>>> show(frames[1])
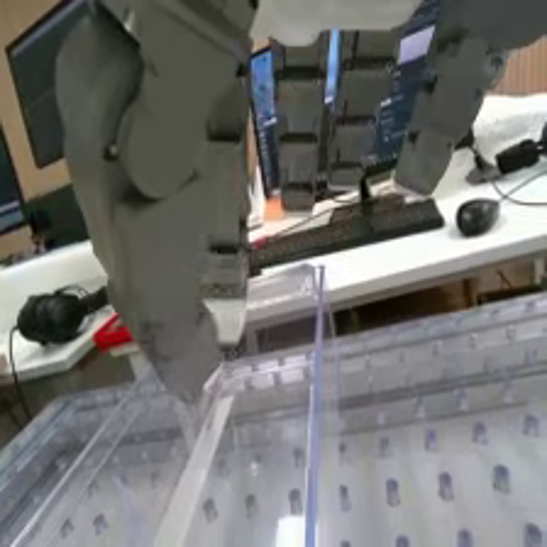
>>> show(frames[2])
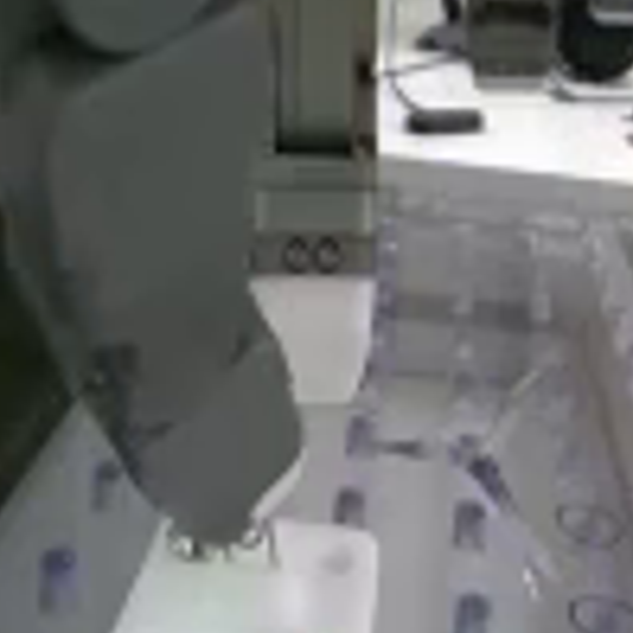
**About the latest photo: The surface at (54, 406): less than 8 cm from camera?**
no

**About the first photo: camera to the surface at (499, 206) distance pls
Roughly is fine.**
59 cm or so.

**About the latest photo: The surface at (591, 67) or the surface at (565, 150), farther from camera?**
The surface at (591, 67) lies farther out.

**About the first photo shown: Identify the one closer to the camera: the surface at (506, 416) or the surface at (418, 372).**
The surface at (506, 416) is in front.

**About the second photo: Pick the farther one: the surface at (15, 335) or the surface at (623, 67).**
Probably the surface at (623, 67).

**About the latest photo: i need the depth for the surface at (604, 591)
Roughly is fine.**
Close to 16 cm.

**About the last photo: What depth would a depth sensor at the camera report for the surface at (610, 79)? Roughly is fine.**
I'd estimate 88 cm.

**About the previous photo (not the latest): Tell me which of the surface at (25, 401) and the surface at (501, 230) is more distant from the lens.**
That's the surface at (25, 401).

